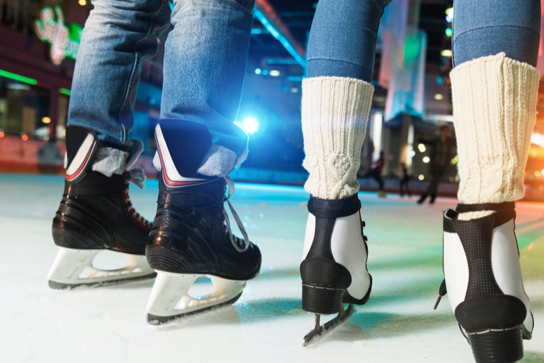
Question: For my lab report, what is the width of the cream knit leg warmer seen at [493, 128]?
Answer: 3.5 inches.

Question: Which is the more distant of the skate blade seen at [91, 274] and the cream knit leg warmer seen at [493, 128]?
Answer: The skate blade.

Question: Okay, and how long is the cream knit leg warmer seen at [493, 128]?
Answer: 7.2 inches.

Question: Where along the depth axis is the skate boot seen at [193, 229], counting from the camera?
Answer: 35.8 inches.

